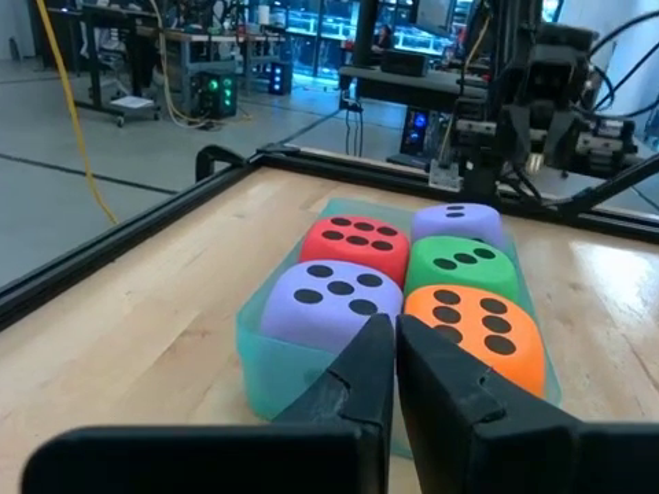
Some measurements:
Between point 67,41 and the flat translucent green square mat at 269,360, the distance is 526.7 centimetres.
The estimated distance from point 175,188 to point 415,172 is 234.7 centimetres.
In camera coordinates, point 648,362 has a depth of 38.2 centimetres.
